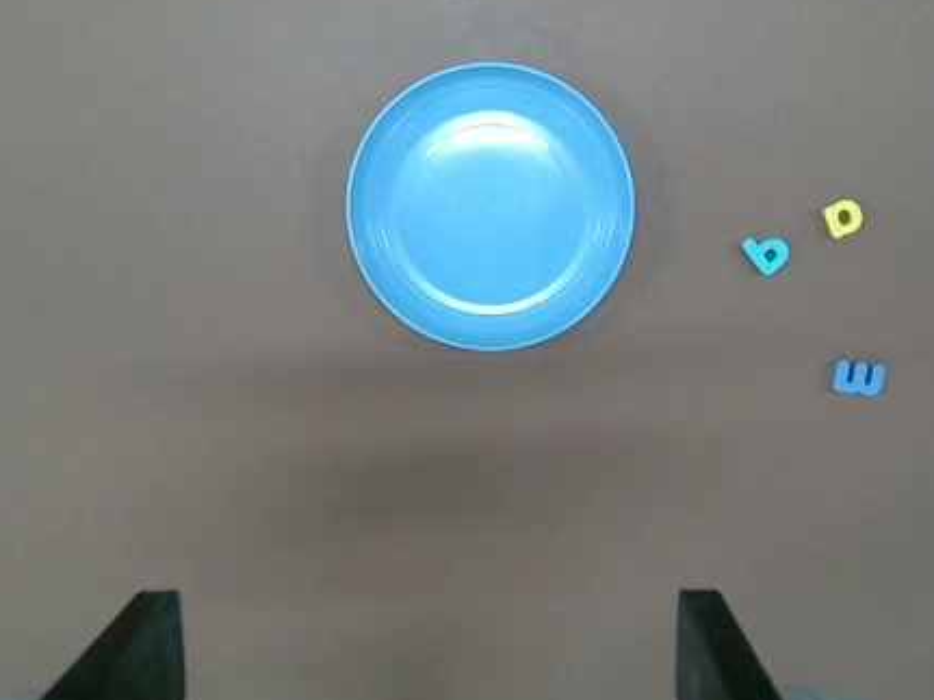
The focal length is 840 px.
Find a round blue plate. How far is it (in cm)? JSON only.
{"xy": [490, 204], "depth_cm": 59.4}
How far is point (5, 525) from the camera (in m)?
0.630
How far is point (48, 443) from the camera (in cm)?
62.1
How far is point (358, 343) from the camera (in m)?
0.613
